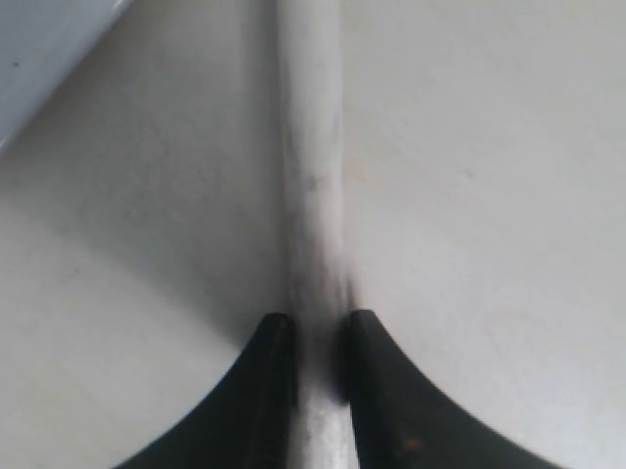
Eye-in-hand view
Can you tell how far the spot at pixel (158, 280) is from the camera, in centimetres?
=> approx. 12.4 centimetres
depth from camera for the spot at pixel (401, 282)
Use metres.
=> approx. 0.124 metres
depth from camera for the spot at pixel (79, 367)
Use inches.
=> approx. 5.0 inches
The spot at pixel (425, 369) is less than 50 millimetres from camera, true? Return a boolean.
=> false
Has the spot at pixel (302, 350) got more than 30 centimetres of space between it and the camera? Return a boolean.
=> false
